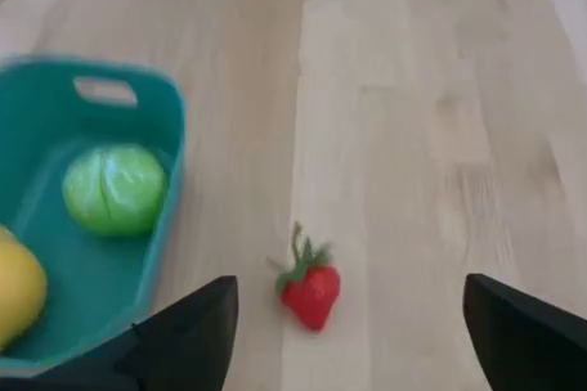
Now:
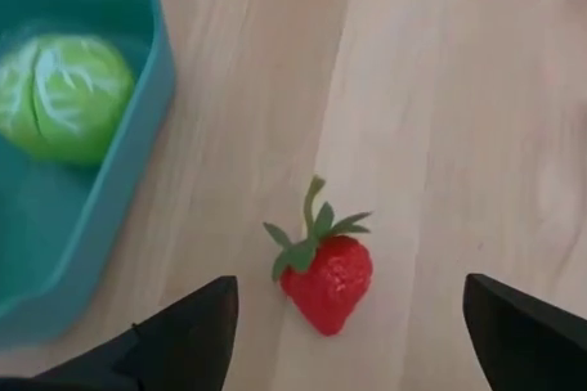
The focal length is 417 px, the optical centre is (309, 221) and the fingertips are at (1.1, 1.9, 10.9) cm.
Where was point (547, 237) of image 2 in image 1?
[449, 253]
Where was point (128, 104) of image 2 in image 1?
[167, 189]
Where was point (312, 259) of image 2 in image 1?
[304, 274]
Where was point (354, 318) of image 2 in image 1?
[332, 316]
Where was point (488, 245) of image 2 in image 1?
[413, 261]
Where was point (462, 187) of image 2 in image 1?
[391, 224]
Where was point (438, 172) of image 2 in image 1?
[374, 216]
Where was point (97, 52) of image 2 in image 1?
[142, 155]
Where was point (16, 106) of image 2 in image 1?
[89, 196]
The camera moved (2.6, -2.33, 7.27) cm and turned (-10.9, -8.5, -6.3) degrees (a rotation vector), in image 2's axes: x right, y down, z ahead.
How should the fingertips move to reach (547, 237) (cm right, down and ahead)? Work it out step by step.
Same point in image 1: (449, 253)
Lens distortion: small
Corrected for the turn = (449, 253) rotated by (10.9, 8.5, 6.3) degrees = (522, 193)
Shift in y = 193 - 237 = -44 px
Pixels from centre = 193 - 221 = -28 px
Depth = (focal length * move down - pixels from centre * move ahead) / shift = (417 * (-2.33) - (-28) * 7.27) / (-44) = (-971.61 - (-203.56)) / (-44) = -768.05 / (-44) = 17.5 cm
Right of the camera = (x - centre x) * depth / focal length = (547 - 309) * 17.5 / 417 = 10.0 cm
Down from the camera = (y - centre y) * depth / focal length = (237 - 221) * 17.5 / 417 = 0.7 cm
From the fingertips = (right, down, depth) - fingertips = (10.0, 0.7, 17.5) - (1.1, 1.9, 10.9) = (8.9, -1.2, 6.6) cm
Between the fingers? no
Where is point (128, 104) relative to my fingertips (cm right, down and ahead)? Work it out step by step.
Same point in image 1: (167, 189)
Lens distortion: small
Corrected for the turn = (167, 189) rotated by (10.9, 8.5, 6.3) degrees = (238, 98)
Shift in x = 238 - 128 = 110 px
Pixels from centre = 238 - 309 = -71 px
Depth = (focal length * move right - pixels from centre * move ahead) / shift = (417 * 2.6 - (-71) * 7.27) / 110 = (1084.2 - (-516.17)) / 110 = 1600.37 / 110 = 14.5 cm
Right of the camera = (x - centre x) * depth / focal length = (128 - 309) * 14.5 / 417 = -6.3 cm
Down from the camera = (y - centre y) * depth / focal length = (104 - 221) * 14.5 / 417 = -4.1 cm
From the fingertips = (right, down, depth) - fingertips = (-6.3, -4.1, 14.5) - (1.1, 1.9, 10.9) = (-7.4, -6.0, 3.6) cm
Between the fingers? no
